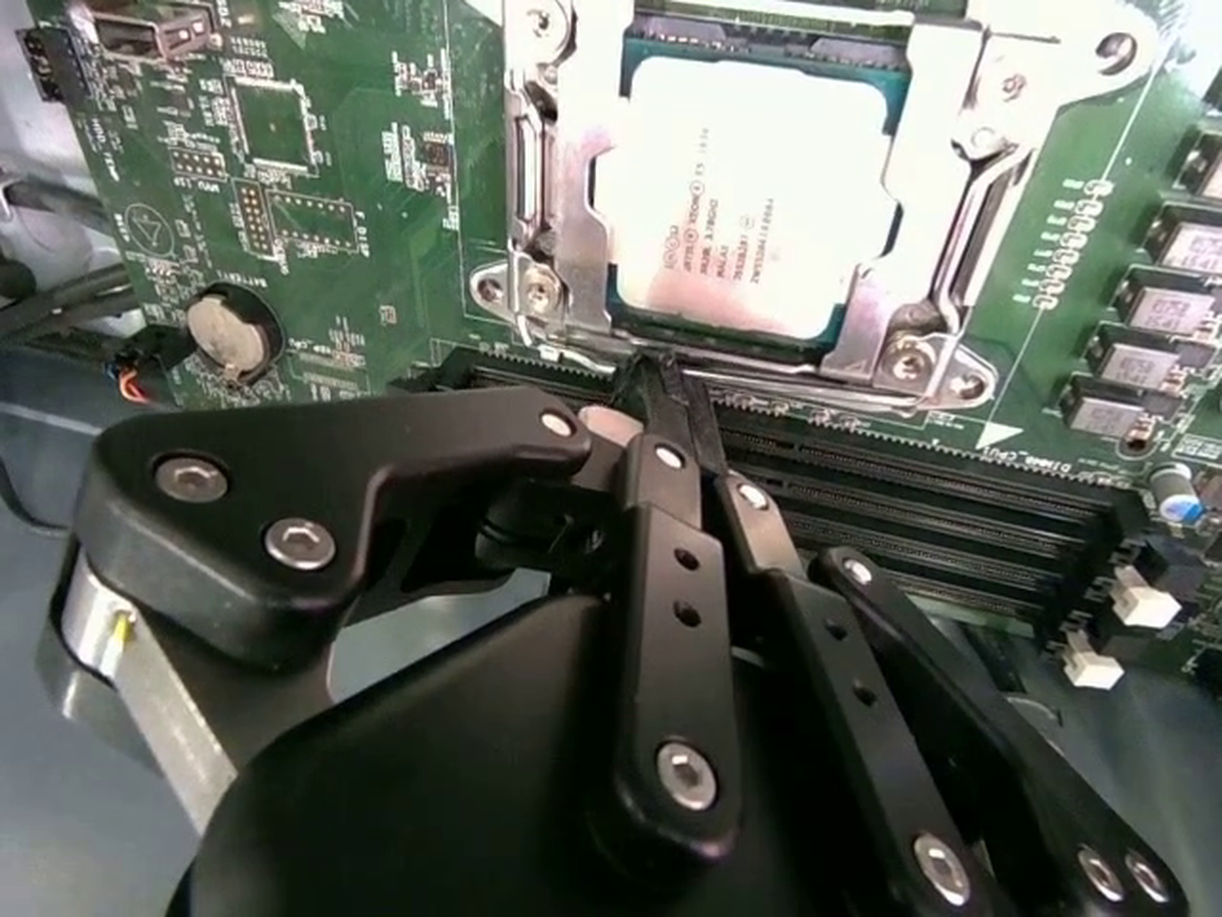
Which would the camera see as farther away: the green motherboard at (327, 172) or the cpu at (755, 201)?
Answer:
I think the green motherboard.
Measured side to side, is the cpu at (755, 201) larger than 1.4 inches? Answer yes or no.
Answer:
yes
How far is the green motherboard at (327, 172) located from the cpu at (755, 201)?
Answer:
It's about 8.7 centimeters.
